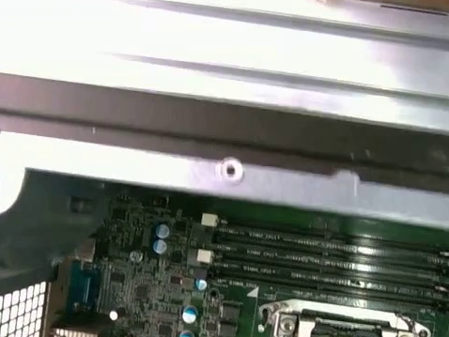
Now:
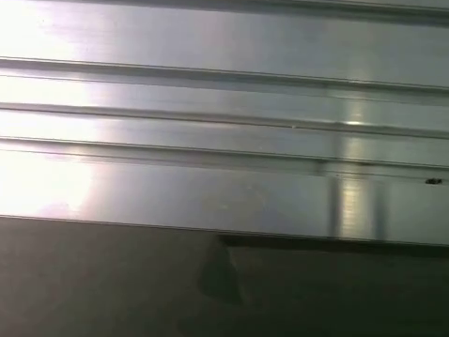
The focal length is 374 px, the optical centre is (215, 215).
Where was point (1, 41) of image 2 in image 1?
[201, 49]
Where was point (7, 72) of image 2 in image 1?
[201, 72]
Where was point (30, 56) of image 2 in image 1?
[223, 62]
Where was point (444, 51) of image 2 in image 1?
out of view
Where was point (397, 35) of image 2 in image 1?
out of view
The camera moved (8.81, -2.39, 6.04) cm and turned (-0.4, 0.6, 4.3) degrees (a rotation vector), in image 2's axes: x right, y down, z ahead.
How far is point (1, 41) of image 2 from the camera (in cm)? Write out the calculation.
Same point in image 1: (201, 49)
Lens distortion: small
With the camera's turn undone = (201, 49) rotated by (0.4, -0.6, -4.3) degrees = (184, 47)
Parallax in x = 184 - 1 = 183 px
Pixels from centre = 184 - 215 = -31 px
Depth = (focal length · move right - pixels from centre · move ahead) / parallax = (374 · 8.81 - (-31) · 6.04) / 183 = (3294.94 - (-187.24)) / 183 = 3482.18 / 183 = 19.0 cm
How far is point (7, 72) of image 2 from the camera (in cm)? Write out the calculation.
Same point in image 1: (201, 72)
Lens distortion: small
With the camera's turn undone = (201, 72) rotated by (0.4, -0.6, -4.3) degrees = (186, 71)
Parallax in x = 186 - 7 = 179 px
Pixels from centre = 186 - 215 = -29 px
Depth = (focal length · move right - pixels from centre · move ahead) / parallax = (374 · 8.81 - (-29) · 6.04) / 179 = (3294.94 - (-175.16)) / 179 = 3470.1 / 179 = 19.4 cm
